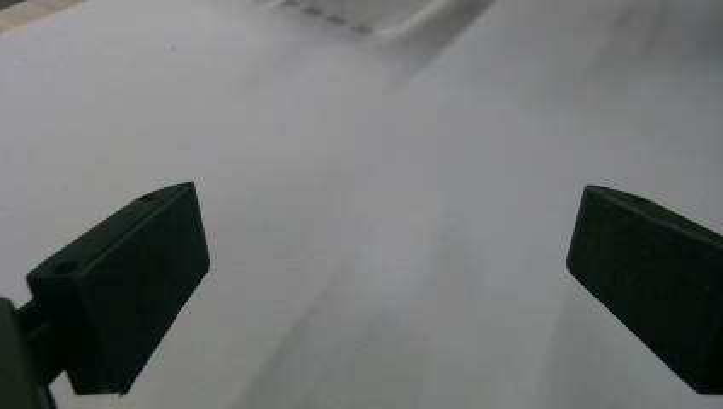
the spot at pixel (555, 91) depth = 0.217 m
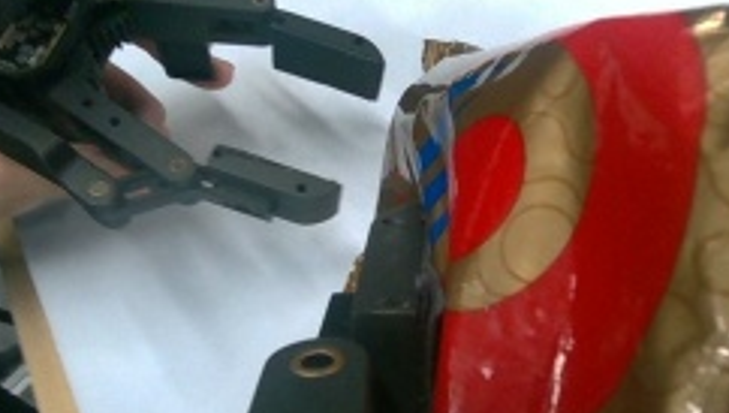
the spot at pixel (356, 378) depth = 0.080 m
